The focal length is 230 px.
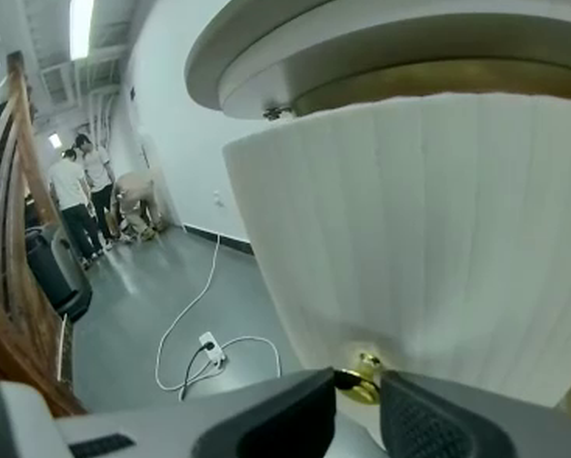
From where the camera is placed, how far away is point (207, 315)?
3.867ft

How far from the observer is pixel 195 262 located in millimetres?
1831

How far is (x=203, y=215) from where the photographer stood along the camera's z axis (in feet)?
7.012

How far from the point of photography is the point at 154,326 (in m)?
1.201

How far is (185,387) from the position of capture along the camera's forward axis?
0.794 meters

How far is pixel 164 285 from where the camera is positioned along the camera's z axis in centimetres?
160.1

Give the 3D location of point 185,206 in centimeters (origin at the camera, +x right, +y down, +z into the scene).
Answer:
(-99.8, -23.1, 239.9)

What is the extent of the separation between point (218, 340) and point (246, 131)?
3.292 feet

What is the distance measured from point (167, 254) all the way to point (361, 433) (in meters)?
2.130

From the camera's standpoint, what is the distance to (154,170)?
2839mm

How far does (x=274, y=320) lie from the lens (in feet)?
3.362

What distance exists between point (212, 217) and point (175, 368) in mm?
1285

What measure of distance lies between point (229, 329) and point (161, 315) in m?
0.514

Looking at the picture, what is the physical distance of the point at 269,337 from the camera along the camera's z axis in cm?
93.6

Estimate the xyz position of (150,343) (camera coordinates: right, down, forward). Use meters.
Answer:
(-0.700, 0.536, 1.076)

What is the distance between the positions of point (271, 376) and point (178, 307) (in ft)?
2.610

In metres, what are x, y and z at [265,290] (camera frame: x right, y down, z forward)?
(-0.116, 0.326, 1.257)

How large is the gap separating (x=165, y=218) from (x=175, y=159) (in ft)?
4.250
